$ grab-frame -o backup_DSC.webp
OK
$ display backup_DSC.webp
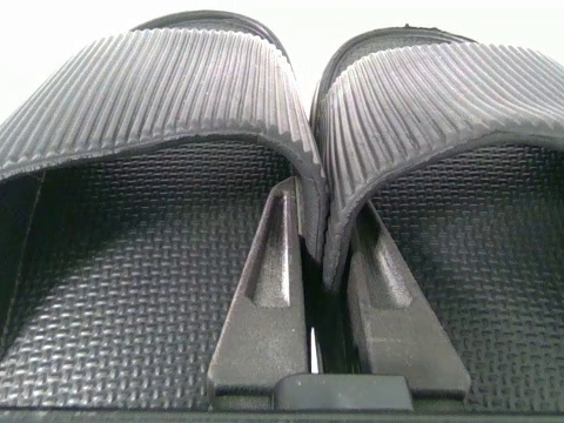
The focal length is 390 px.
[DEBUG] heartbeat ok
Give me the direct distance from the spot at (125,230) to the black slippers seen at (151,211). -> About 1.2 centimeters
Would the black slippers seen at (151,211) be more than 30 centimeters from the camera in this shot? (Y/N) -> N
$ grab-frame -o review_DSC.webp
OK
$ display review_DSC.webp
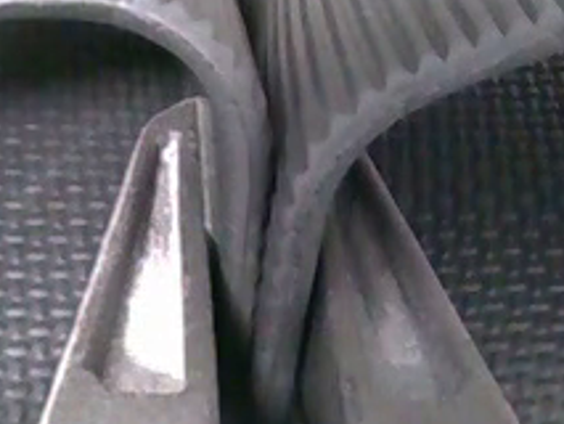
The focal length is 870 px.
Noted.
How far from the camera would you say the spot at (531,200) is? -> About 15.8 centimeters
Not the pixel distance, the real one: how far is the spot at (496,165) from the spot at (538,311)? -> About 2.6 centimeters
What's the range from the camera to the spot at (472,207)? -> About 15.5 centimeters
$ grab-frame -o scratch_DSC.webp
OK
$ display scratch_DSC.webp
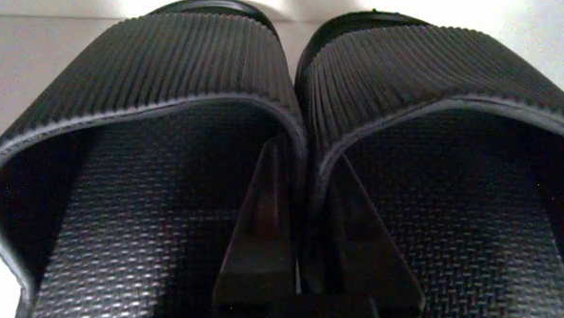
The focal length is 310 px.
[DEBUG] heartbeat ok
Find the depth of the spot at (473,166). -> About 21.6 centimeters
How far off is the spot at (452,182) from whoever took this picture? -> About 21.0 centimeters
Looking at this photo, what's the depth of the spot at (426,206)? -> About 19.6 centimeters
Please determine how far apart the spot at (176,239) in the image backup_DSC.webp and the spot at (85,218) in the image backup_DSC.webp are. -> About 3.7 centimeters
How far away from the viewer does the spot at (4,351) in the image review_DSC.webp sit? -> About 13.3 centimeters
